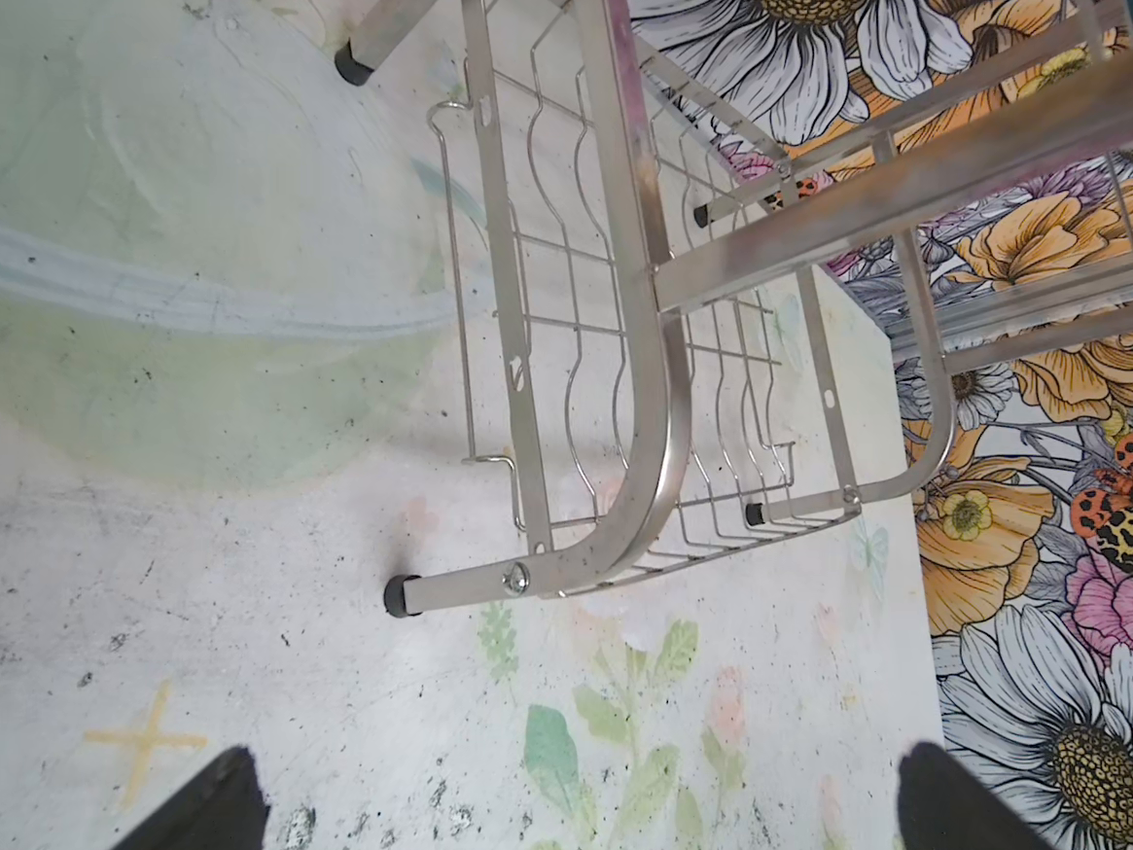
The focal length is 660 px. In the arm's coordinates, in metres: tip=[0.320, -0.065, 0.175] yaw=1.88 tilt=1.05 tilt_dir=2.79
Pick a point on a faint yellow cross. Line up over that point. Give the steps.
Faint yellow cross: pixel (144, 741)
Where the gripper would land: (190, 700)
Gap right in the picture ≈ -0.011 m
Gap up in the picture ≈ -0.010 m
Picture right, in the arm's axes = (cos(yaw), sin(yaw)) = (cos(1.88), sin(1.88)) = (-0.304, 0.953)
Picture up, in the arm's axes = (-sin(yaw), cos(yaw)) = (-0.953, -0.304)
Move = gap right × picture right + gap up × picture up = -0.011 × (-0.304, 0.953) + (-0.010) × (-0.953, -0.304) = (0.013, -0.007) m
Goal = tip + move = (0.320, -0.065) + (0.013, -0.007) = (0.333, -0.072) m
Length of the move = √(0.013² + (-0.007)²) = 0.015 m
Already lined up (within 0.02 m)? 0.015 < 0.02, so yes
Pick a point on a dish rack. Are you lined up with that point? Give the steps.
Dish rack: pixel (650, 457)
Where the gripper would land: (190, 700)
Gap right in the picture ≈ 0.062 m
Gap up in the picture ≈ 0.061 m
Picture right, in the arm's axes = (cos(yaw), sin(yaw)) = (cos(1.88), sin(1.88)) = (-0.304, 0.953)
Picture up, in the arm's axes = (-sin(yaw), cos(yaw)) = (-0.953, -0.304)
Move = gap right × picture right + gap up × picture up = 0.062 × (-0.304, 0.953) + 0.061 × (-0.953, -0.304) = (-0.077, 0.041) m
Goal = tip + move = (0.320, -0.065) + (-0.077, 0.041) = (0.243, -0.024) m
Length of the move = √((-0.077)² + 0.041²) = 0.087 m
Lined up (within 0.02 m)? 0.087 ≥ 0.02, so no
